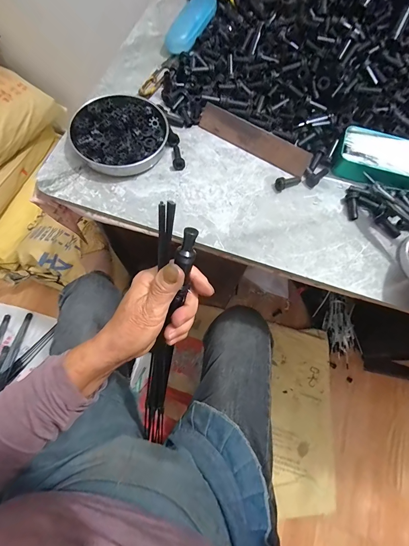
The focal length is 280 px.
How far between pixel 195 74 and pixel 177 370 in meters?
0.936

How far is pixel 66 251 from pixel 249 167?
0.762 m

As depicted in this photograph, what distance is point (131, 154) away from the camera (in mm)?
416

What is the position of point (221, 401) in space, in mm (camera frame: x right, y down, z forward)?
(29, 220, 477)

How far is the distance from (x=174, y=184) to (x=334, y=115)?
0.893ft

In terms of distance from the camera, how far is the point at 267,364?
515 millimetres

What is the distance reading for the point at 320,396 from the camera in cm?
106.6

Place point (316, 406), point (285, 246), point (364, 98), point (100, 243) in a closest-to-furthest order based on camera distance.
point (285, 246)
point (364, 98)
point (100, 243)
point (316, 406)

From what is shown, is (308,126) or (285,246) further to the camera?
(308,126)

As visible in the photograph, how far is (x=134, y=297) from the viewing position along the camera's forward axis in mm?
268

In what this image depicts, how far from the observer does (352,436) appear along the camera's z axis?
1.041 meters

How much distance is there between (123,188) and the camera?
406 mm

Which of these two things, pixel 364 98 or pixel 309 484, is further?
pixel 309 484

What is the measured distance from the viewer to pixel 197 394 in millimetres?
520

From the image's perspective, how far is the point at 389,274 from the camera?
1.247 feet

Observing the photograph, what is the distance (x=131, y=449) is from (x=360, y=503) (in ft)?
3.459

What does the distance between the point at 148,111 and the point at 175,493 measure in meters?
0.522

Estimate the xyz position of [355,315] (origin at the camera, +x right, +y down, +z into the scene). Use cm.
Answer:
(56.6, 16.0, 104.2)

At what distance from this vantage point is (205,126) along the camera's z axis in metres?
0.444

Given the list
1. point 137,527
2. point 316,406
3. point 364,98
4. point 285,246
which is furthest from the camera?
point 316,406

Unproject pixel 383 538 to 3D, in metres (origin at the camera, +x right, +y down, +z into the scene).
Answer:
(0.613, 0.906, 0.952)

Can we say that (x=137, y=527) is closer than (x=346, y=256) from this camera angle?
Yes

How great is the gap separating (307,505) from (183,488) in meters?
0.904
